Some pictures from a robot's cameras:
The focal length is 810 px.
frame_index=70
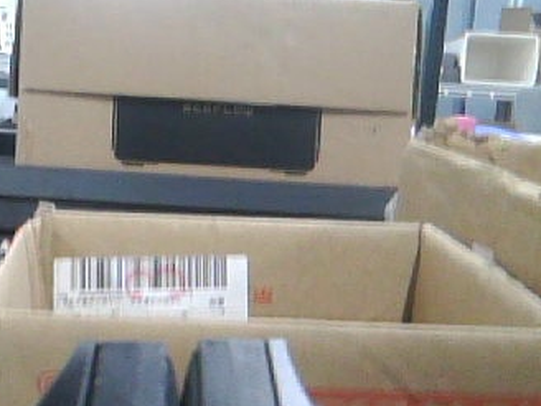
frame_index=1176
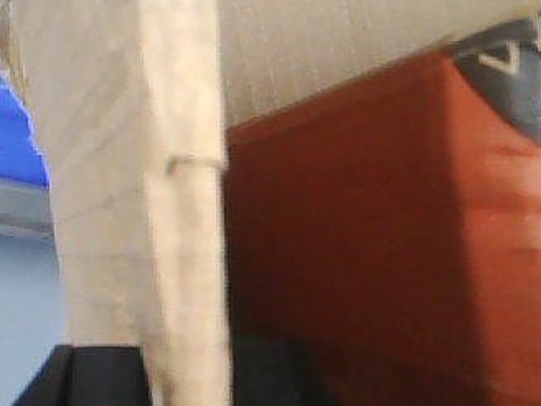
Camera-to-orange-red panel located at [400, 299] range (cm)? 12.6 centimetres
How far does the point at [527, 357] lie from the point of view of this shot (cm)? 11.5 centimetres
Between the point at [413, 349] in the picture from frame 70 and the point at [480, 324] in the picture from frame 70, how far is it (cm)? 9.0 centimetres
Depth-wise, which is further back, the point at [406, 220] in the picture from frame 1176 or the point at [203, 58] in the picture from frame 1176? The point at [406, 220] in the picture from frame 1176
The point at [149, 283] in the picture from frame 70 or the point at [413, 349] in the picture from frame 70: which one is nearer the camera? The point at [413, 349] in the picture from frame 70
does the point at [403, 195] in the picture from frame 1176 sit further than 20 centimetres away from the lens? No
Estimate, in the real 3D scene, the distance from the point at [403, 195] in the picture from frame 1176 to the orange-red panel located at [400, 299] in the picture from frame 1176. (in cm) 1.6 centimetres
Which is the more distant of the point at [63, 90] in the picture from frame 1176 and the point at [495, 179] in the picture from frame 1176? The point at [63, 90] in the picture from frame 1176
